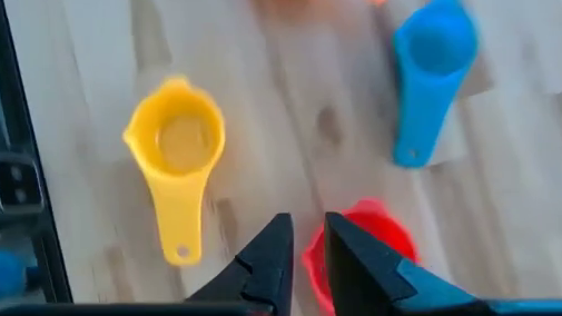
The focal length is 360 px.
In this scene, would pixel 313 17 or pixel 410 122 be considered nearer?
pixel 410 122

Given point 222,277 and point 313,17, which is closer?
point 222,277

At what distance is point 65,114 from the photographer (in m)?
0.31

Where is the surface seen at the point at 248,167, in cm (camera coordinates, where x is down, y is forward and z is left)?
(0.8, 31.1, 2.8)

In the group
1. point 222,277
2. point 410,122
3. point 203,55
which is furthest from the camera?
point 203,55

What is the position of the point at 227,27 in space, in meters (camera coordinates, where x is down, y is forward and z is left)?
(-0.116, 0.322, 0.047)

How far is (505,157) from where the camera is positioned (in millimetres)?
313

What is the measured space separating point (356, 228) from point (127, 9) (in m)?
0.32

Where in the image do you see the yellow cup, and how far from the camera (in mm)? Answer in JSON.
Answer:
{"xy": [176, 141], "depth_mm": 305}

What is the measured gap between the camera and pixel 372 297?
0.07 metres

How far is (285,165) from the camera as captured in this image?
1.022ft

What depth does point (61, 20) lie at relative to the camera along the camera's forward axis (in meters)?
0.32

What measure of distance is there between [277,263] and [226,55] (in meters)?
0.28

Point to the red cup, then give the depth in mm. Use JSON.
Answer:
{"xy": [390, 230], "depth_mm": 265}

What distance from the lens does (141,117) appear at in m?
0.28

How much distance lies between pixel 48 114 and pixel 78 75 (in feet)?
0.14

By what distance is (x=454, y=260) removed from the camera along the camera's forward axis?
0.30m

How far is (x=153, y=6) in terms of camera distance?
324 mm

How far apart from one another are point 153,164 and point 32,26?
0.18 metres
